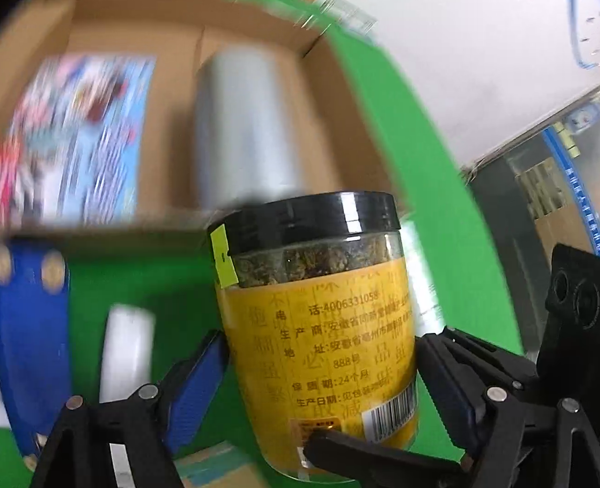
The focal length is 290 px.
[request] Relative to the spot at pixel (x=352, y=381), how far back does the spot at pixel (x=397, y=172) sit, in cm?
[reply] 34.4 centimetres.
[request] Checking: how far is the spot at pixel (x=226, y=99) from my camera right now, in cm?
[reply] 18.3 centimetres.
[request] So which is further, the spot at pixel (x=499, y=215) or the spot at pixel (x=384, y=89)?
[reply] The spot at pixel (x=499, y=215).
